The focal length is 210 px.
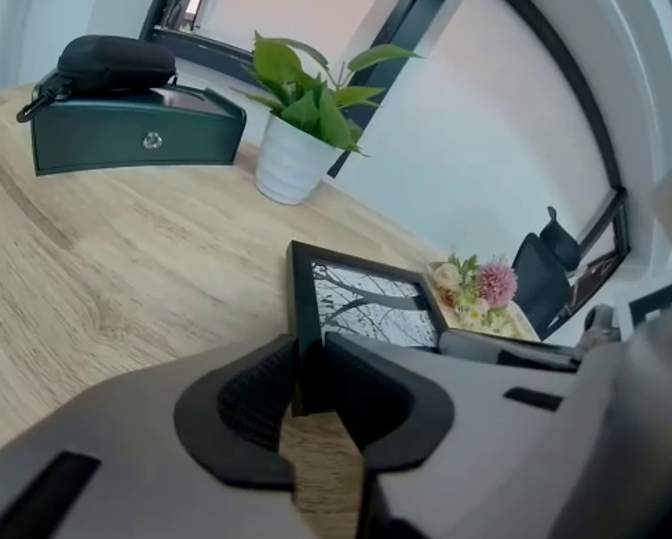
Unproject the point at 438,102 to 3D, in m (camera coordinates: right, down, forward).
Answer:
(0.399, -0.591, 0.586)

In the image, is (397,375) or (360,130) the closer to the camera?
(397,375)

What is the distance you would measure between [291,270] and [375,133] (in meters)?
0.749

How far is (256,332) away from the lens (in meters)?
0.130

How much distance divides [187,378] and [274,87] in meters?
0.268

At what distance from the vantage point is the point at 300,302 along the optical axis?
128mm

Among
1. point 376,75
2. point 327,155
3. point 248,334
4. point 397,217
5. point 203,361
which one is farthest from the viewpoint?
point 397,217

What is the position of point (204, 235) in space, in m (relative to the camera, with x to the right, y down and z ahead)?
(-0.111, -0.027, 0.152)

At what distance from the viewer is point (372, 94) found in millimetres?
177

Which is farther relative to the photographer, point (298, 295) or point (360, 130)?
point (360, 130)

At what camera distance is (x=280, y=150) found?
0.204 m

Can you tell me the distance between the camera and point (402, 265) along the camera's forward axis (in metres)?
0.330

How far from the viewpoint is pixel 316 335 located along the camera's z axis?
0.400 feet

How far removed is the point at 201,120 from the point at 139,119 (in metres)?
0.072

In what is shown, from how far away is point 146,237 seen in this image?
0.116 metres

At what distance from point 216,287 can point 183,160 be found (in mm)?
179

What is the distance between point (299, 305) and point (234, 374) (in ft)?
0.202

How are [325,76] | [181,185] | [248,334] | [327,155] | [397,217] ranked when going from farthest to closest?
[397,217]
[325,76]
[327,155]
[181,185]
[248,334]

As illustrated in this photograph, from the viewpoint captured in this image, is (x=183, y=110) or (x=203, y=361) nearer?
(x=203, y=361)

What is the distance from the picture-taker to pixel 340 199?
389mm

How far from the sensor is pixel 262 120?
2.014ft

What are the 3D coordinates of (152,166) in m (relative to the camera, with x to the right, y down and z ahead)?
(-0.200, -0.108, 0.156)

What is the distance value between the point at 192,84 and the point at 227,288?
3.031 feet
